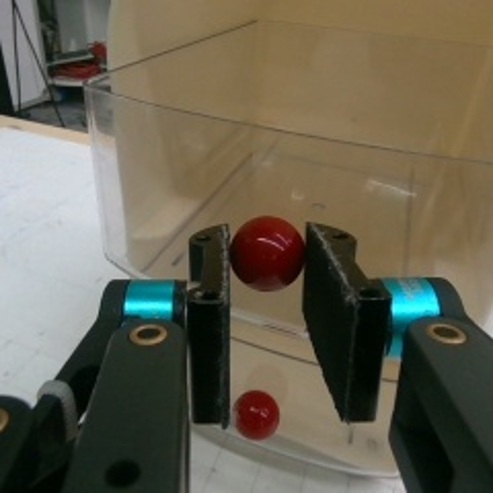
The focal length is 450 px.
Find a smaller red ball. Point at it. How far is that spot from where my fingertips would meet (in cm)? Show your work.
Where the fingertips would meet: pixel (256, 272), depth ≈ 11.2 cm
Smaller red ball: pixel (257, 411), depth ≈ 15.7 cm
Ahead = object depth - fingertip depth = 15.7 - 11.2 = 4.5 cm
Right of the fingertips ≈ 0.4 cm
Down from the fingertips ≈ 5.2 cm
Straight-line distance = sqrt(ahead^2 + right^2 + down^2) = sqrt(4.5^2 + 0.4^2 + 5.2^2) = 6.9 cm
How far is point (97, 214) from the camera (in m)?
0.38
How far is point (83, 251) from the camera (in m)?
0.33
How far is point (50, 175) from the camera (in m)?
0.44
